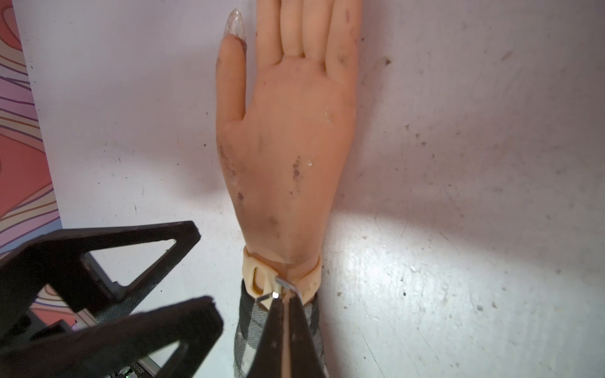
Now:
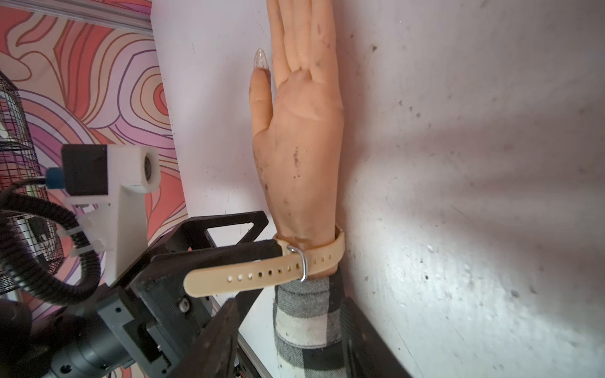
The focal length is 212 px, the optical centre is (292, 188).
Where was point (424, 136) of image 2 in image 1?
[426, 165]
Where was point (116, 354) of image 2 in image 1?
out of view
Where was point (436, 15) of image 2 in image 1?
[459, 50]
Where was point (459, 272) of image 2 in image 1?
[436, 290]
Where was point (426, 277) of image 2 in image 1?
[404, 294]
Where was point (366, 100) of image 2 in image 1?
[370, 114]
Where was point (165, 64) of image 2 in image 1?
out of view
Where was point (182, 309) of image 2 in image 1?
moved
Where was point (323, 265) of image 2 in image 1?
[309, 294]
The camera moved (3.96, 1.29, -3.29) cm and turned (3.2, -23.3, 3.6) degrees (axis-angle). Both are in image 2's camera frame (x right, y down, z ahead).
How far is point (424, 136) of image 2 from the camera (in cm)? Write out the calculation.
In image 1: (426, 165)
Lens distortion: small
With the camera's turn undone = (426, 165) rotated by (-3.2, 23.3, -3.6) degrees = (597, 153)
Parallax in x = 597 - 424 = 173 px
Pixels from centre = 597 - 292 = 305 px
Depth = (focal length · move right - pixels from centre · move ahead) / parallax = (212 · 3.96 - 305 · (-3.29)) / 173 = (839.52 - (-1003.45)) / 173 = 1842.97 / 173 = 10.7 cm
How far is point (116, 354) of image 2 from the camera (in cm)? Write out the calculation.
In image 1: out of view, so can't triangulate
Depth by eye ≈ 14.5 cm
